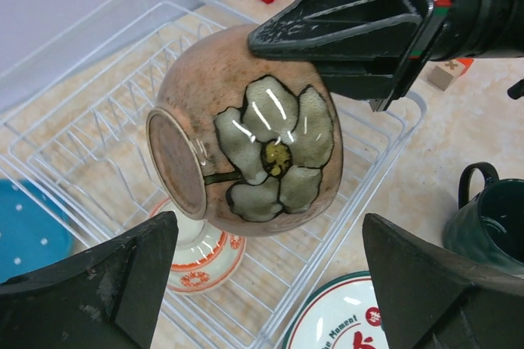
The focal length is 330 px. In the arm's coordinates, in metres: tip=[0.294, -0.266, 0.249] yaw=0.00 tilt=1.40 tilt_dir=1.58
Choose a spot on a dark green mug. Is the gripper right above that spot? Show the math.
Dark green mug: pixel (513, 229)
Spot straight below the gripper: (275, 304)
Gap right in the picture ≈ 0.257 m
Gap up in the picture ≈ 0.071 m
Picture right, in the arm's axes = (cos(yaw), sin(yaw)) = (cos(0.00), sin(0.00)) = (1.000, 0.000)
Picture up, in the arm's axes = (-sin(yaw), cos(yaw)) = (0.000, 1.000)
Move = gap right · picture right + gap up · picture up = 0.257 · (1.000, 0.000) + 0.071 · (0.000, 1.000) = (0.257, 0.071) m
New position = tip + move = (0.294, -0.266) + (0.257, 0.071) = (0.551, -0.195) m
Distance to move = √(0.257² + 0.071²) = 0.267 m
Lined up (within 0.02 m)? 0.267 ≥ 0.02, so no
